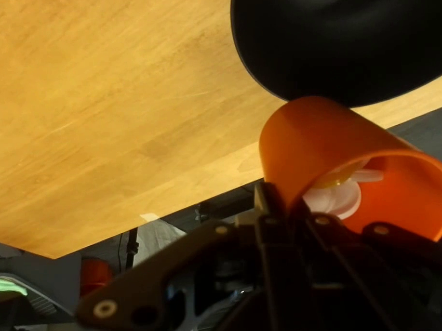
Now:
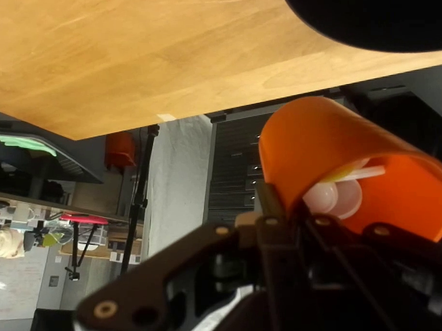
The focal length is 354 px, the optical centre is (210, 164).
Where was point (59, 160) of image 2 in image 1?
[30, 300]
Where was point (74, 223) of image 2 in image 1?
out of view
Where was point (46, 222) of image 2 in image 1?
out of view
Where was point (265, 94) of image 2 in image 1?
[242, 178]
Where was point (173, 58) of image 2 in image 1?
[154, 152]
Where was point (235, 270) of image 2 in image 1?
on the gripper
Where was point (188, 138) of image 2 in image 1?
hidden
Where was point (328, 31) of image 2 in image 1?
[287, 95]
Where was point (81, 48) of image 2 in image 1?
[67, 153]
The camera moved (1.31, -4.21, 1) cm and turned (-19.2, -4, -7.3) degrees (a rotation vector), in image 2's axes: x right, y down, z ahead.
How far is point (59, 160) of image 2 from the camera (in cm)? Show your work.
In image 1: (30, 300)
Lens distortion: small
With the camera's turn undone = (30, 300) rotated by (19.2, 4, 7.3) degrees = (62, 153)
Shift in y = 153 - 160 = -7 px, too small to triangulate
Depth by eye ≈ 218.8 cm
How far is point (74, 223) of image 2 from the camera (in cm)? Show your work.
In image 1: out of view, so can't triangulate
Depth by eye ≈ 242.6 cm
